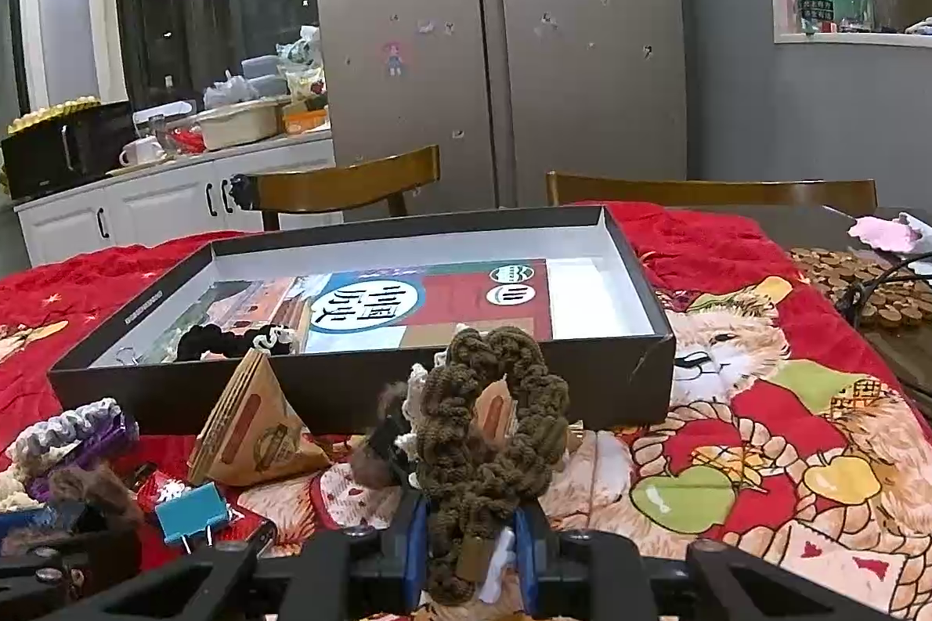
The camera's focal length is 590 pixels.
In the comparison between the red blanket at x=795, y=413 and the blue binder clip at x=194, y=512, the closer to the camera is the blue binder clip.
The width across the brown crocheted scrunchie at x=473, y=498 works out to 35 mm.
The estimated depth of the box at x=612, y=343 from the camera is 227 mm.
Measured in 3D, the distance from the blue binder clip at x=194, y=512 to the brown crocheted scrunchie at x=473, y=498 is 116 mm.
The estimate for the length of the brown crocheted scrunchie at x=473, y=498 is 60 mm.
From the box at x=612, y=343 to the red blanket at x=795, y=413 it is 93 mm.
